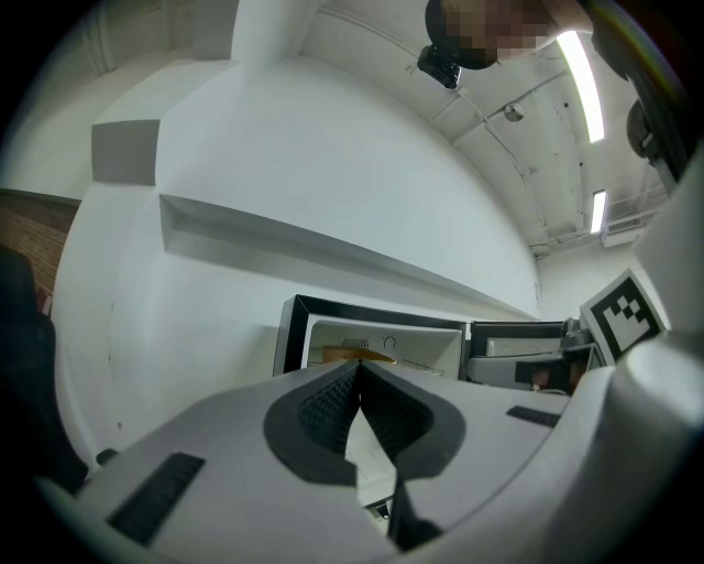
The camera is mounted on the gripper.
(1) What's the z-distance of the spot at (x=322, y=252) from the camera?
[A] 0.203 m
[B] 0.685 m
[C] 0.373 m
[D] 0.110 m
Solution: B
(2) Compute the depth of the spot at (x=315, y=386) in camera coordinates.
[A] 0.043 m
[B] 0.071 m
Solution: B
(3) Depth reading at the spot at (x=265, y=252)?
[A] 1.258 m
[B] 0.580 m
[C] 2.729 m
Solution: B
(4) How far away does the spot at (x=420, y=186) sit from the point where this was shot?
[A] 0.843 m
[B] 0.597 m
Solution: A
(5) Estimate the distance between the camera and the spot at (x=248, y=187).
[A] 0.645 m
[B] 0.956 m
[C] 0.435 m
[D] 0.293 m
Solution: C
